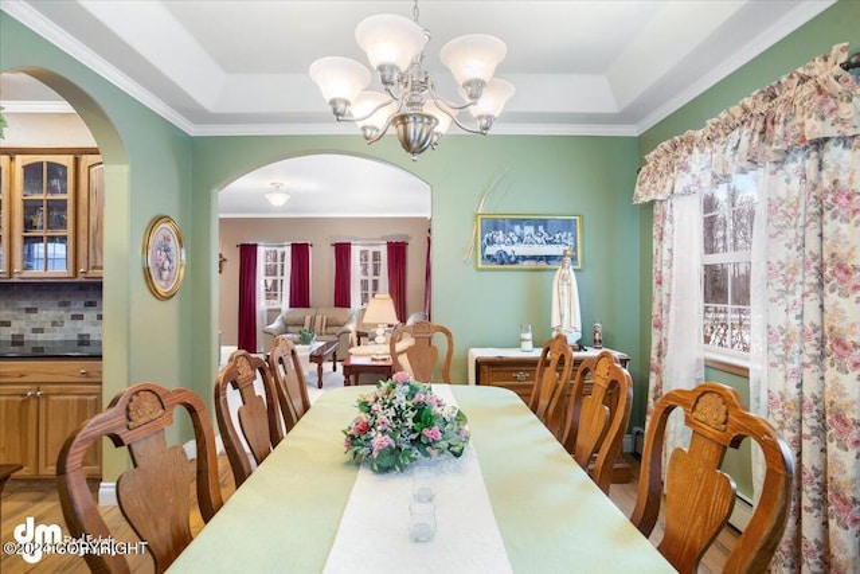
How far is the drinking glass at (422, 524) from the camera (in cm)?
100.2
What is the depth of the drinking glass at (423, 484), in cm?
130.4
